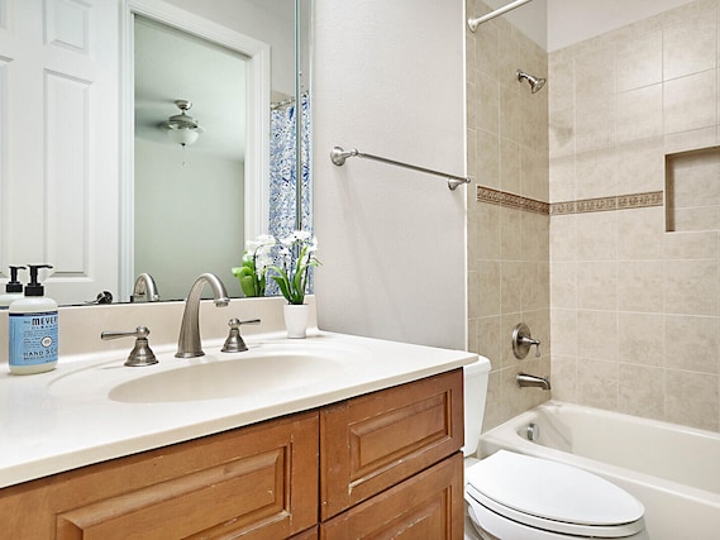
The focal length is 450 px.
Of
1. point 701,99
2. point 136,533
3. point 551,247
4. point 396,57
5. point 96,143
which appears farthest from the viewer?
point 551,247

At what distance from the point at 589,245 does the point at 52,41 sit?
2.30m

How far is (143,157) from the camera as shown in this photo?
106cm

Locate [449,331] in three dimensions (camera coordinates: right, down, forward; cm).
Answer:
(37, 26, 183)

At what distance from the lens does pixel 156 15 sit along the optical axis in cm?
108

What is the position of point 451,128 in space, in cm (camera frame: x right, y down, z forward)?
(39, -60, 186)

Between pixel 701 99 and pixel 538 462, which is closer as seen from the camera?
pixel 538 462

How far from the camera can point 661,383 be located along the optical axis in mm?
2044

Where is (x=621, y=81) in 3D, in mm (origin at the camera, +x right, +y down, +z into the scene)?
(1308, -941, 2176)

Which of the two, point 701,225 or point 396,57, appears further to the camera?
point 701,225

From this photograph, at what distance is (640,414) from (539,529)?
4.32 ft

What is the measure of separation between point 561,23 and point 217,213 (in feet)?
7.39

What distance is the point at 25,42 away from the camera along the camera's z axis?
0.90 m

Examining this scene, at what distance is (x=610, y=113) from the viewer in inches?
87.1

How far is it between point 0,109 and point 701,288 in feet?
8.13

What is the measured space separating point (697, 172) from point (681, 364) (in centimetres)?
90

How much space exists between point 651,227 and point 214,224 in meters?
1.98

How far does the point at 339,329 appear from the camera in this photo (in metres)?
1.42

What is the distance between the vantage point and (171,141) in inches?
43.4

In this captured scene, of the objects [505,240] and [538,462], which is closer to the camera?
[538,462]

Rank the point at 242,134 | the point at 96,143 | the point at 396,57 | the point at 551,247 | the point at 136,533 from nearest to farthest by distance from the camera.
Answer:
the point at 136,533 < the point at 96,143 < the point at 242,134 < the point at 396,57 < the point at 551,247

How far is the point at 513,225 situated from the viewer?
7.06 feet

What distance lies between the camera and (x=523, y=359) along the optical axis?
2.19 meters
